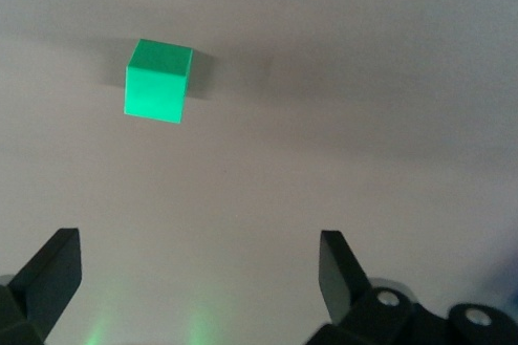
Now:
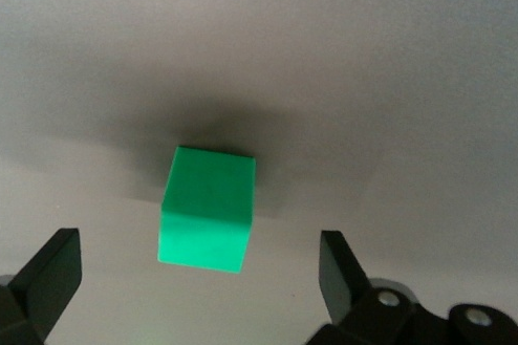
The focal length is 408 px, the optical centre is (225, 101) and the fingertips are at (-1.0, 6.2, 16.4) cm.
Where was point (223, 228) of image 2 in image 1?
[167, 78]
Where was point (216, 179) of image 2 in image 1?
[165, 59]
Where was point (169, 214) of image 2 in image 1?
[132, 68]
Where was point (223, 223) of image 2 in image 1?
[167, 74]
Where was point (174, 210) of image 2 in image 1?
[135, 66]
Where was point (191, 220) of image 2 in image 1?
[146, 73]
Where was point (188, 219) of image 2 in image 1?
[144, 73]
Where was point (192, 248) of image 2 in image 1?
[149, 102]
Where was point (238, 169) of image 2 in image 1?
[180, 53]
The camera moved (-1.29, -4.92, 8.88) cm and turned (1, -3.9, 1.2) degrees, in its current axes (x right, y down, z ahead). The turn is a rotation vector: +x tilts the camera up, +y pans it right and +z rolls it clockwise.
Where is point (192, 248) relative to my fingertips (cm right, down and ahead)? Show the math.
In image 1: (149, 102)
Lens distortion: small
With the camera's turn undone = (149, 102) rotated by (-1, 3.9, -1.2) degrees = (178, 110)
Shift in y = 110 - 248 = -138 px
Pixels from centre = 110 - 101 = 9 px
Depth = (focal length * move down - pixels from centre * move ahead) / shift = (408 * (-4.92) - 9 * 8.88) / (-138) = (-2007.36 - 79.92) / (-138) = -2087.28 / (-138) = 15.1 cm
Right of the camera = (x - centre x) * depth / focal length = (192 - 225) * 15.1 / 408 = -1.2 cm
Down from the camera = (y - centre y) * depth / focal length = (248 - 101) * 15.1 / 408 = 5.4 cm
Offset = (right, down, depth) - fingertips = (-1.2, 5.4, 15.1) - (-1.0, 6.2, 16.4) = (-0.2, -0.8, -1.3) cm
Would closing now pinch that exact spot? yes
